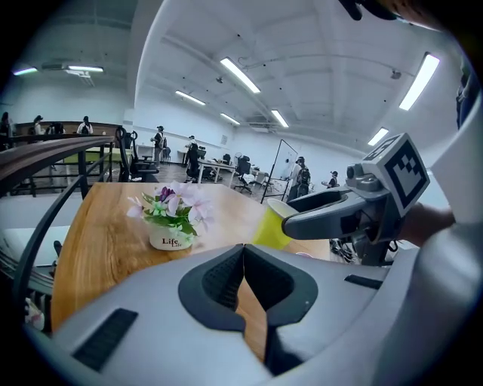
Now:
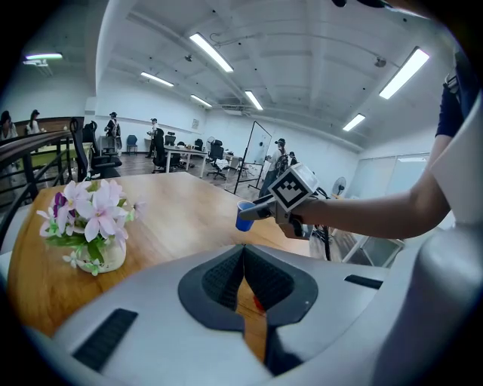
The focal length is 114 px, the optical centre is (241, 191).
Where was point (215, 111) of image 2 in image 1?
[243, 128]
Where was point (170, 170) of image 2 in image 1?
[202, 181]
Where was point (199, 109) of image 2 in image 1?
[228, 126]
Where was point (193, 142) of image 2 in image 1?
[221, 157]
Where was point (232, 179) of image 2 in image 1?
[257, 194]
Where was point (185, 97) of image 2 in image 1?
[215, 115]
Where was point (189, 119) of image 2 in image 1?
[219, 135]
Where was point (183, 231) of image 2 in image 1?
[231, 228]
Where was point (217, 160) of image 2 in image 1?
[244, 175]
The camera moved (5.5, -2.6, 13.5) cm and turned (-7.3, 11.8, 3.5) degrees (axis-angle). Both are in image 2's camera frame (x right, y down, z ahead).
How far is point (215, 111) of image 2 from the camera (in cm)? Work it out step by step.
Same point in image 1: (243, 128)
Lens distortion: too large to triangulate
Depth by eye ≈ 572.2 cm
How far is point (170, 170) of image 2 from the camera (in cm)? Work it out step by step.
Same point in image 1: (202, 181)
Lens distortion: too large to triangulate
Depth by eye ≈ 307.3 cm
